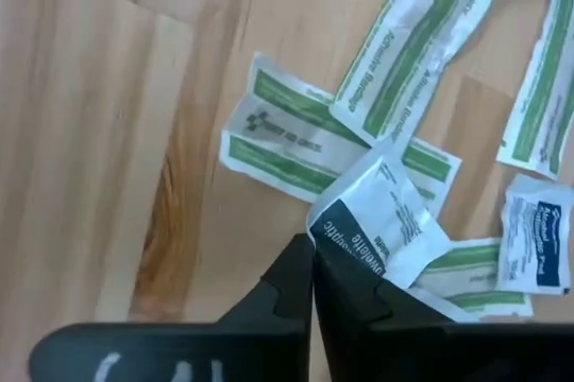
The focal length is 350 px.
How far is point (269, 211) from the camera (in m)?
0.10
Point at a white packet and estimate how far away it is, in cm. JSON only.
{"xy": [540, 200], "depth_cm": 14.7}
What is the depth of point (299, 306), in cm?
6.3
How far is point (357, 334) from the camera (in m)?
0.06
